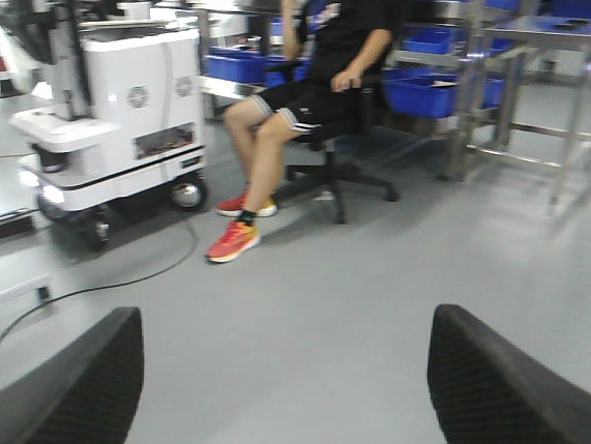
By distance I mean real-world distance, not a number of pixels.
Q1. For the log: distance between pixel (181, 207) and pixel (89, 299)?
A1. The distance of pixel (181, 207) from pixel (89, 299) is about 0.84 m.

Q2. Find the depth of pixel (499, 409).
A2. Seen from the camera, pixel (499, 409) lies at a depth of 0.09 m.

Q3. From the camera's point of view, which is nearer: pixel (17, 433) or pixel (89, 299)?
A3. Looking at pixel (17, 433) and pixel (89, 299), the camera sits closer to pixel (17, 433).

Q4. In three-dimensional space, how far apart are pixel (469, 232) and pixel (336, 98)?
A4. Measured point to point, pixel (469, 232) and pixel (336, 98) are 0.86 m apart.

Q5. please estimate depth for pixel (469, 232)
A5. The photo places pixel (469, 232) at a depth of 2.35 m.

Q6. camera to pixel (336, 98) distance pls
A6. In this image, the depth of pixel (336, 98) is roughly 2.22 m.

Q7. From pixel (63, 118), how far is pixel (499, 409)?
A7. The Euclidean distance from pixel (63, 118) to pixel (499, 409) measures 2.44 m.

Q8. Pixel (181, 207) vs pixel (63, 118), which is nearer the lens?
A8. Of pixel (181, 207) and pixel (63, 118), nearest the camera position is pixel (63, 118).

